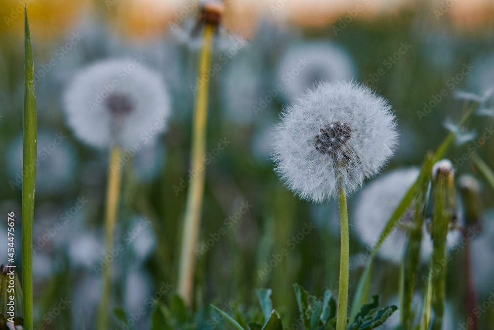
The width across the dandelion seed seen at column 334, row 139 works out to 45 mm.
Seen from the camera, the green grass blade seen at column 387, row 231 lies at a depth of 247 mm.
